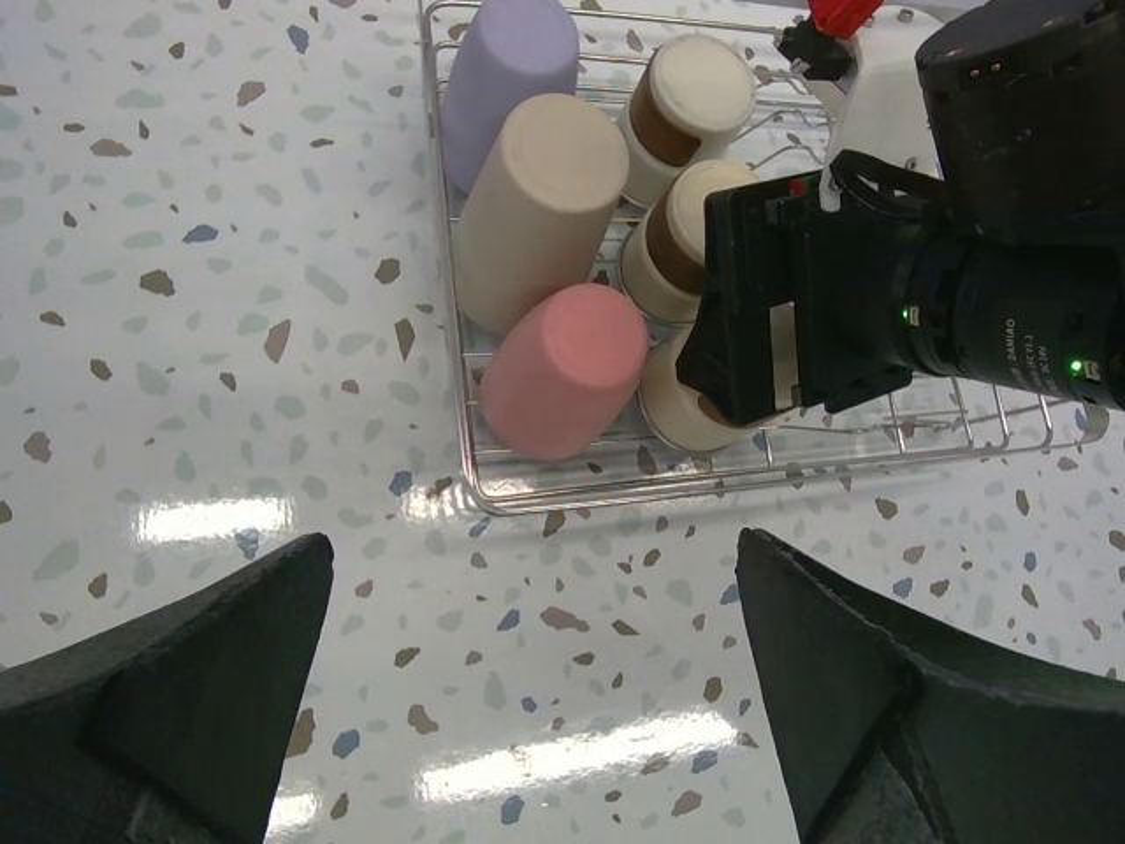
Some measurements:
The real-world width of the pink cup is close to 6.5cm.
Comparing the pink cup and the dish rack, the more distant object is the dish rack.
